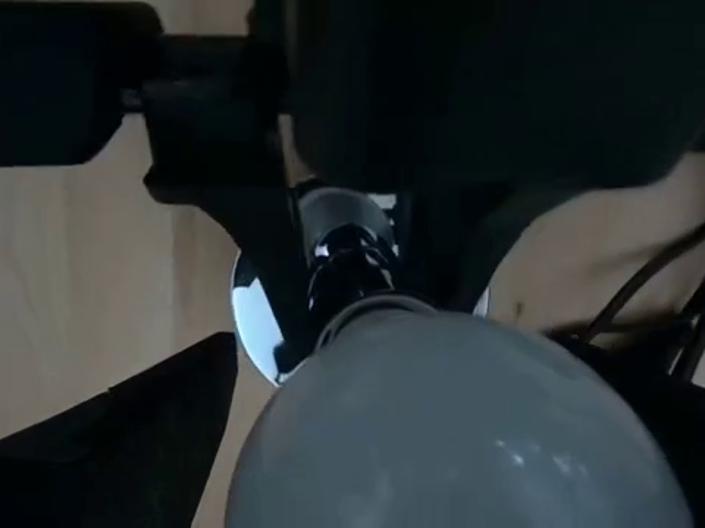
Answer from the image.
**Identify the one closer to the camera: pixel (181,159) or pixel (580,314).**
pixel (181,159)

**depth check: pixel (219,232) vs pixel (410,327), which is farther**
pixel (219,232)

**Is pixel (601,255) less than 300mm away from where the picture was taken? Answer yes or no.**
yes

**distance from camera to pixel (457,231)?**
134mm

